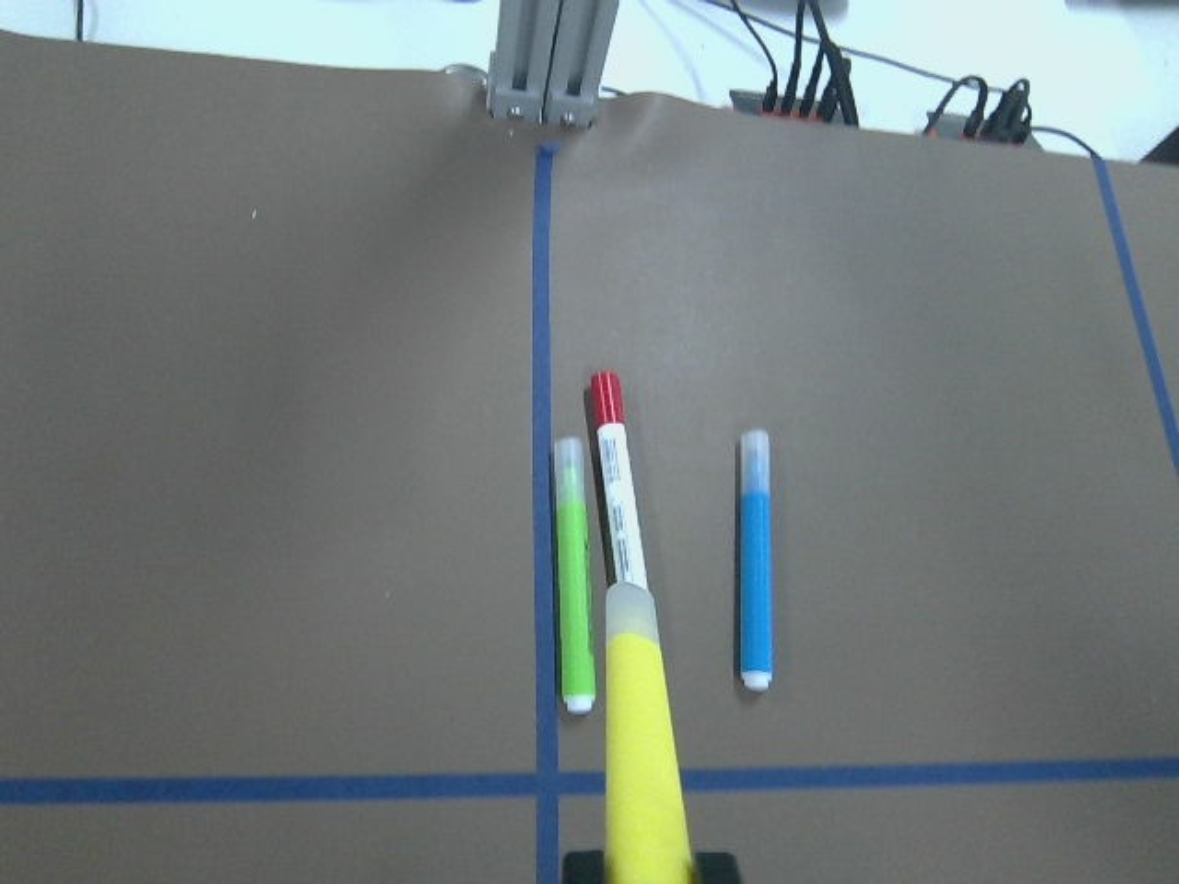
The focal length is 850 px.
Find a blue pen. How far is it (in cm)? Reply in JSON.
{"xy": [756, 442], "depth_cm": 47.1}
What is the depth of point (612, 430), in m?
0.455
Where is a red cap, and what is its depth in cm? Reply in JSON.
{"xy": [608, 387], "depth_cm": 46.6}
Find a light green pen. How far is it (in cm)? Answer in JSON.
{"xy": [579, 686], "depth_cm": 40.4}
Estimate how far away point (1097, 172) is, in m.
0.612
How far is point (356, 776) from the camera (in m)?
0.382
